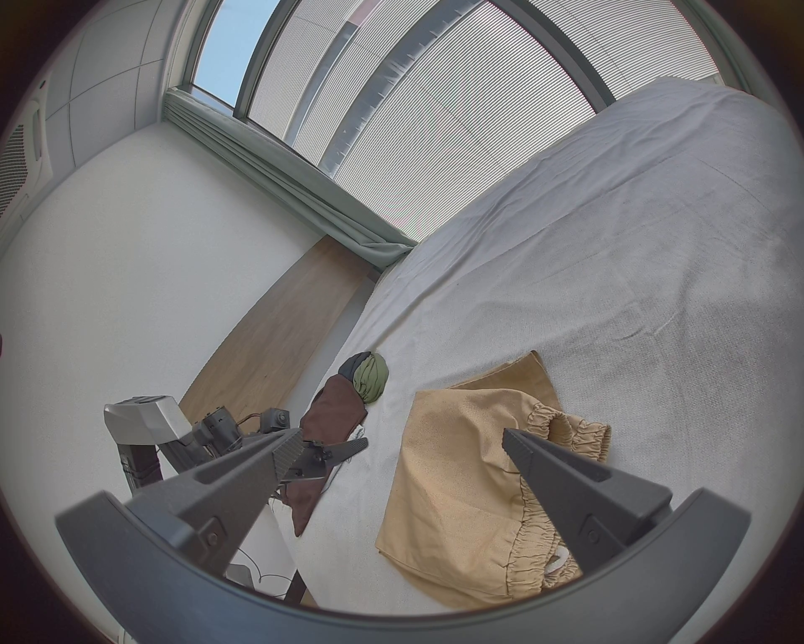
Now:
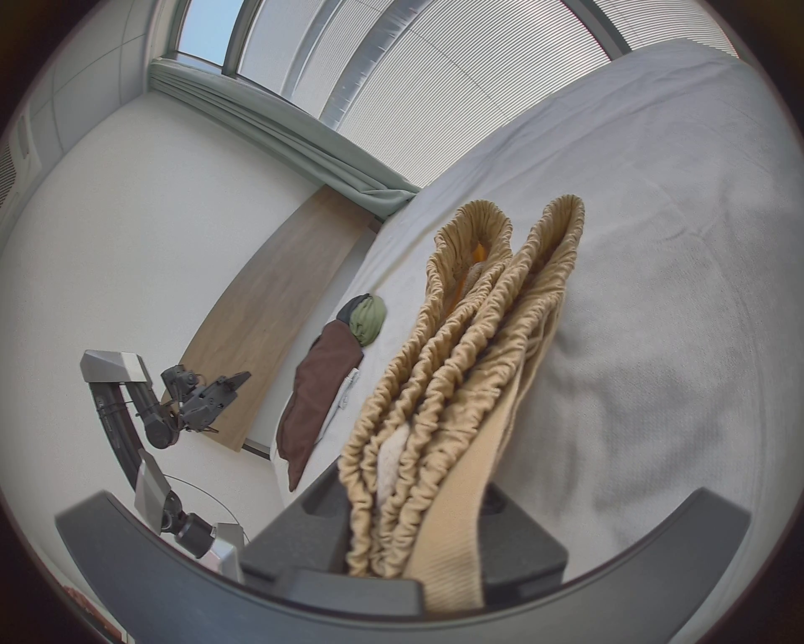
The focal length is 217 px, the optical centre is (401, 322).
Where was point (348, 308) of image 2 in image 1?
[351, 365]
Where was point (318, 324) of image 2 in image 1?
[317, 373]
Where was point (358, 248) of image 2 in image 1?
[357, 298]
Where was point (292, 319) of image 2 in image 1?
[293, 366]
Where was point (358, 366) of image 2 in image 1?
[362, 423]
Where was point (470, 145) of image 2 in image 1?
[463, 202]
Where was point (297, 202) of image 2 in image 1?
[299, 251]
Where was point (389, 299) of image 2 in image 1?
[390, 359]
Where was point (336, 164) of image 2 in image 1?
[338, 217]
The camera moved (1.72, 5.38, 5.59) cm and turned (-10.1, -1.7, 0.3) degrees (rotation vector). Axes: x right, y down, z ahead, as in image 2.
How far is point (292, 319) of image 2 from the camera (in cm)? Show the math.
Same point in image 1: (293, 366)
Lens distortion: too large to triangulate
Depth ≈ 93.1 cm
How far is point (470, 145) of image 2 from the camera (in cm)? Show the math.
Same point in image 1: (463, 202)
Lens distortion: too large to triangulate
Depth ≈ 87.0 cm
